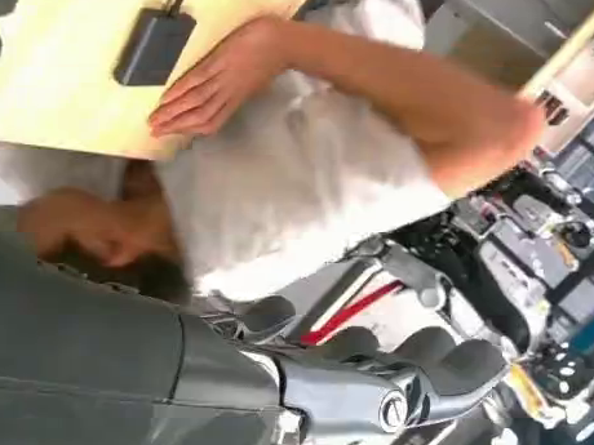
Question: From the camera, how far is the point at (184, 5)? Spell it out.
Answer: four hundred seventy millimetres

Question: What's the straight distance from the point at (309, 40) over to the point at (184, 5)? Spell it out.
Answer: one hundred twenty-nine millimetres

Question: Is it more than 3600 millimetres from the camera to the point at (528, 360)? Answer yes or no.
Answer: no

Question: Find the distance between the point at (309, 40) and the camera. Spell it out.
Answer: five hundred forty-four millimetres

